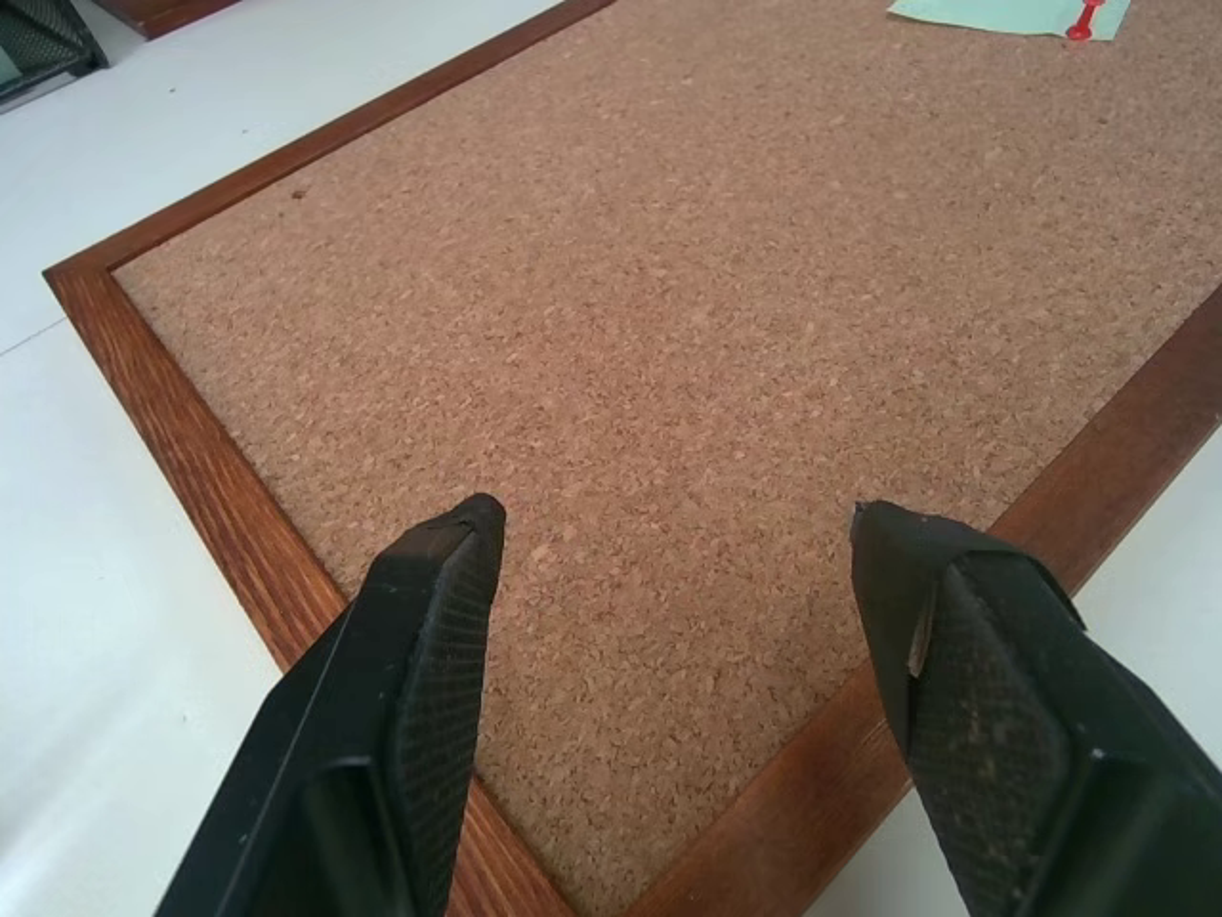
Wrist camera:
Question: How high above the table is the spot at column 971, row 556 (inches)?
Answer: 3 inches

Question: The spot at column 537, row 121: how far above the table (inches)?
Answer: 0 inches

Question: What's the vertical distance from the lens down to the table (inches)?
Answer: 6 inches

